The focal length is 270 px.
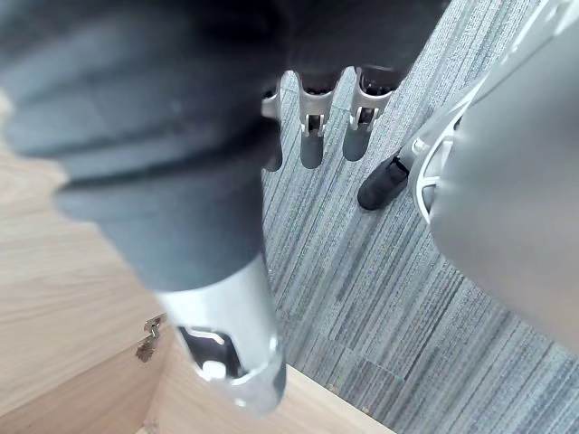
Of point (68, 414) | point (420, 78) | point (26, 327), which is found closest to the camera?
point (26, 327)

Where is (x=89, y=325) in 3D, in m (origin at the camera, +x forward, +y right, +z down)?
(0.427, -0.302, 0.153)

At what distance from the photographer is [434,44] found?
503 mm

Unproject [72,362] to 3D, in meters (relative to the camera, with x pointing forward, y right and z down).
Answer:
(0.417, -0.321, 0.207)

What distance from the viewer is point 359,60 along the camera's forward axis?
0.076 metres

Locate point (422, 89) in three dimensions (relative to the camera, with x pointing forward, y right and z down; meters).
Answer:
(0.516, 0.265, -0.261)

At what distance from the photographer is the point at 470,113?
0.319 feet

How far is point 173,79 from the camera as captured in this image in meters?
0.039

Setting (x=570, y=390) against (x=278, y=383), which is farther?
(x=570, y=390)

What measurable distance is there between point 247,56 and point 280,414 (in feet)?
2.321

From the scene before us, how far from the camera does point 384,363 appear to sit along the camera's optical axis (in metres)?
0.581

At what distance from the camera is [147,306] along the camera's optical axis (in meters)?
0.536

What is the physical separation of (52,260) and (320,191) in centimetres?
46.8

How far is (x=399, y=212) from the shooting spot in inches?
21.54

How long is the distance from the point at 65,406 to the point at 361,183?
0.645 meters

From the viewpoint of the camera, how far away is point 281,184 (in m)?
0.623

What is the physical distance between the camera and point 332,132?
576 millimetres

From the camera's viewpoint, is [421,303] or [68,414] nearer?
[68,414]

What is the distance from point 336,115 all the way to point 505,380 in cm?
61.0

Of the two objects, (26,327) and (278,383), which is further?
(26,327)

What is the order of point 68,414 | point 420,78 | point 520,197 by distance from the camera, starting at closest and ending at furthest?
point 520,197 < point 68,414 < point 420,78

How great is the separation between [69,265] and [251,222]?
0.433 metres

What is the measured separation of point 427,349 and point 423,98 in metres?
0.494
